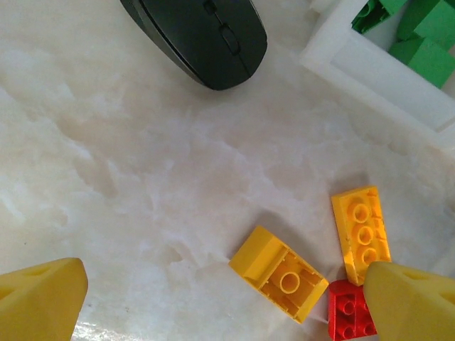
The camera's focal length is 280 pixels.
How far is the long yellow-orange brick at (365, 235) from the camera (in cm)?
20.3
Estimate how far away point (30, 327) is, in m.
0.069
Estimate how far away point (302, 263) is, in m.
0.170
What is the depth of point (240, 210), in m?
0.182
